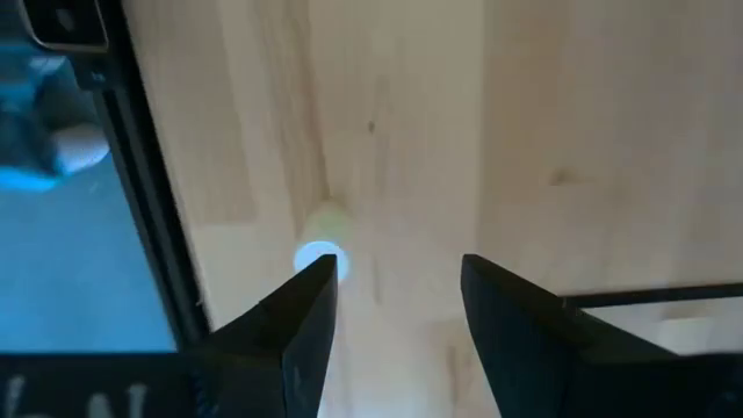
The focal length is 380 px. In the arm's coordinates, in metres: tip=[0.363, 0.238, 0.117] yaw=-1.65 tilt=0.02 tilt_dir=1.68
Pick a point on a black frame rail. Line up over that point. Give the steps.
Black frame rail: pixel (157, 221)
Where the gripper would land: (392, 164)
Gap right in the image ≈ -0.147 m
Gap up in the image ≈ -0.036 m
Image right, in the arm's axes = (cos(yaw), sin(yaw)) = (cos(-1.65), sin(-1.65)) = (-0.079, -0.997)
Image up, in the arm's axes = (-sin(yaw), cos(yaw)) = (0.997, -0.079)
Move = gap right · image right + gap up · image up = -0.147 · (-0.079, -0.997) + (-0.036) · (0.997, -0.079) = (-0.024, 0.149) m
Goal = tip + move = (0.363, 0.238) + (-0.024, 0.149) = (0.339, 0.387) m
Length of the move = √((-0.024)² + 0.149²) = 0.151 m
Lined up before the move (within 0.02 m)? 0.151 ≥ 0.02, so no
